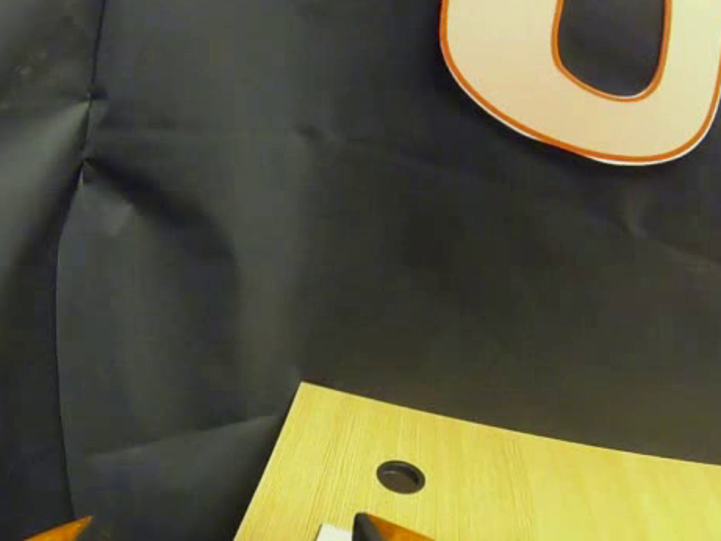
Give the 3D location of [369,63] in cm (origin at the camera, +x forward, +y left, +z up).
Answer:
(36.2, -1.6, 18.2)

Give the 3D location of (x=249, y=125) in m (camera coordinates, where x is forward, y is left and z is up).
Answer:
(0.385, 0.085, 0.135)

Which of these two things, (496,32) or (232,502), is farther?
(232,502)

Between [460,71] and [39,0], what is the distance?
0.360 metres

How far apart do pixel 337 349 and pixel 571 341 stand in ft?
0.750

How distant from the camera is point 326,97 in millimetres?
377

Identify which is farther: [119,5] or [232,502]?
[232,502]

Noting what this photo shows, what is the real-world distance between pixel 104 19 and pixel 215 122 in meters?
0.147

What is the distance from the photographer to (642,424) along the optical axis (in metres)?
0.479

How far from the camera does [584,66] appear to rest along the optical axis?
0.336 meters

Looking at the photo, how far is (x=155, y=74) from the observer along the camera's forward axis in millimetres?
362

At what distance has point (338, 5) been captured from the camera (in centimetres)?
34.0

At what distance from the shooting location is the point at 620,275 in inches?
16.07

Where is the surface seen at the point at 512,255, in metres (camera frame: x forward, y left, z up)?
(0.416, -0.131, 0.016)

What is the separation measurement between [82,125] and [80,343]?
25.1 centimetres

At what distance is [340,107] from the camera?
0.379 metres

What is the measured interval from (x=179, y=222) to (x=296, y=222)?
0.104 meters

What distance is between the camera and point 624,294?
415 mm

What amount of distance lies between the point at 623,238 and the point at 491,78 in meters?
0.184

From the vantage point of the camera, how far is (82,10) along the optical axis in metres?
0.331
